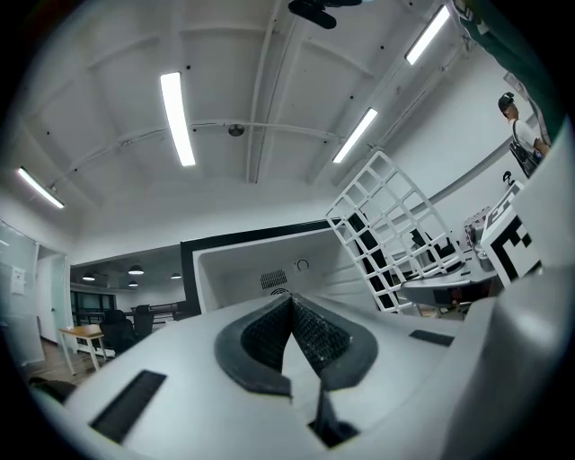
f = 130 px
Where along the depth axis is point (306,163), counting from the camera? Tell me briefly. Maybe 3.03 meters.
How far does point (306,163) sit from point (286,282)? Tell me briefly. Straight line: 3.18 meters.
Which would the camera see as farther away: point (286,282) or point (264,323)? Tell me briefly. Looks like point (286,282).
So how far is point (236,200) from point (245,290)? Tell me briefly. Best guess: 2.67 meters.
